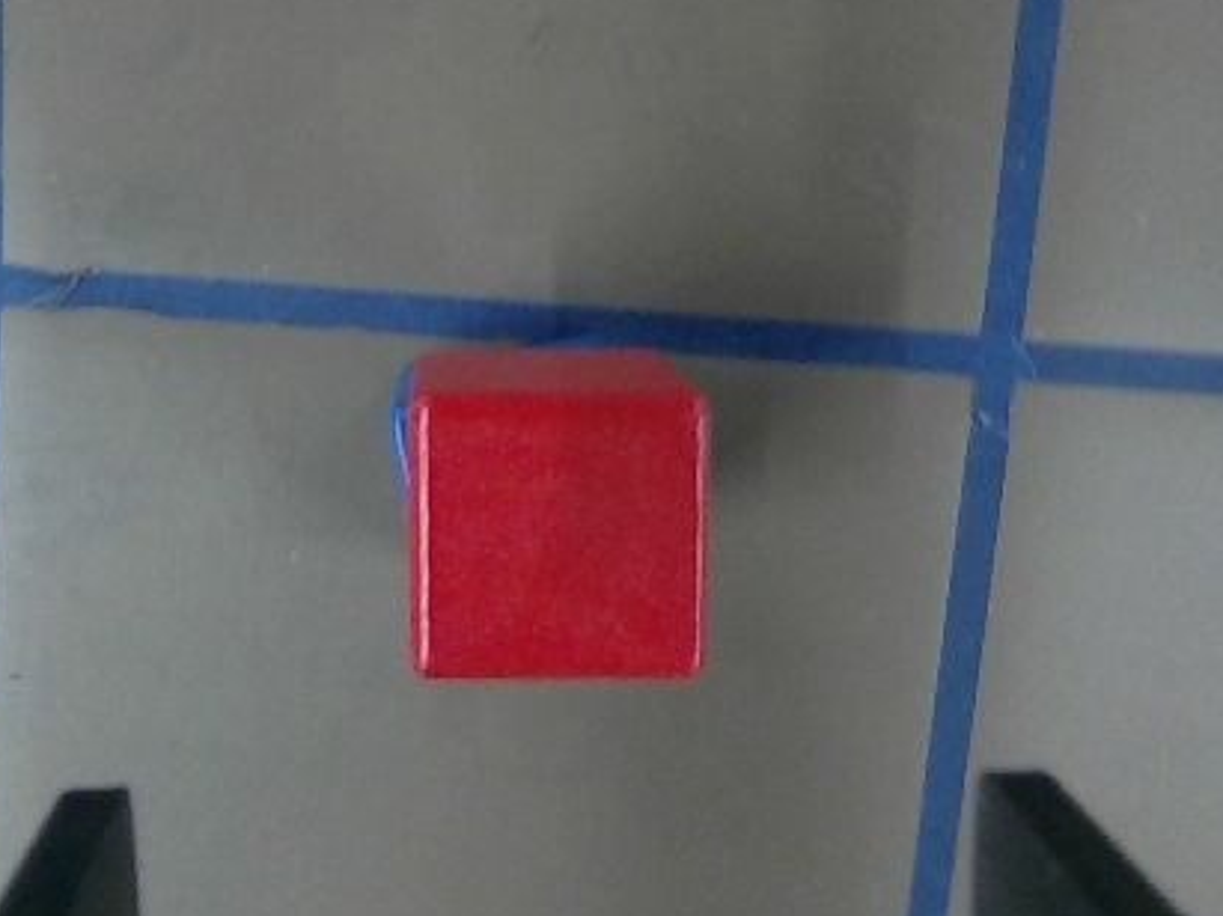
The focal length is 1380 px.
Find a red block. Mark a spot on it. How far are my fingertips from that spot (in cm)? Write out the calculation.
Where the fingertips would meet: pixel (548, 819), depth: about 16.0 cm
Red block: pixel (560, 462), depth: about 22.7 cm
Forward = object depth - fingertip depth = 22.7 - 16.0 = 6.7 cm
Right of the fingertips: about 0.7 cm
Down from the fingertips: about -3.4 cm
Distance = sqrt(forward^2 + right^2 + down^2) = sqrt(6.7^2 + 0.7^2 + (-3.4)^2) = 7.5 cm
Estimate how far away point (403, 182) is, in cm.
31.5
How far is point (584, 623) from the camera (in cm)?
23.0
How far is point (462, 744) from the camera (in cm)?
33.2
